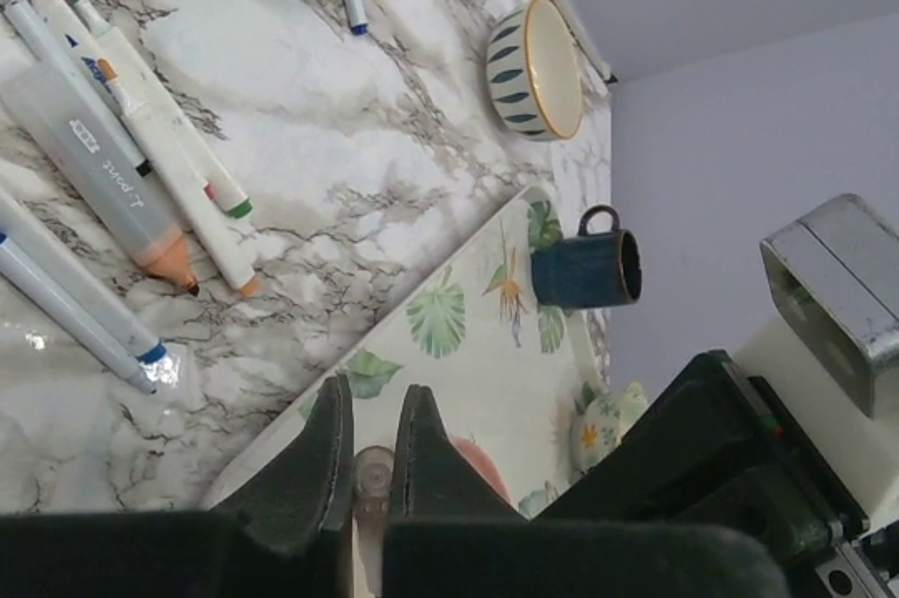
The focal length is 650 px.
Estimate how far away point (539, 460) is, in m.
0.556
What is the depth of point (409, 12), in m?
0.447
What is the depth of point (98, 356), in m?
0.248
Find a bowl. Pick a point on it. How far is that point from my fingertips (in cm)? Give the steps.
Where the fingertips would meet: at (386, 402), depth ≈ 14.9 cm
Bowl: at (534, 67), depth ≈ 48.7 cm
Forward = object depth - fingertip depth = 48.7 - 14.9 = 33.8 cm
Right of the fingertips ≈ 9.6 cm
Down from the fingertips ≈ -20.9 cm
Distance = sqrt(forward^2 + right^2 + down^2) = sqrt(33.8^2 + 9.6^2 + (-20.9)^2) = 40.9 cm
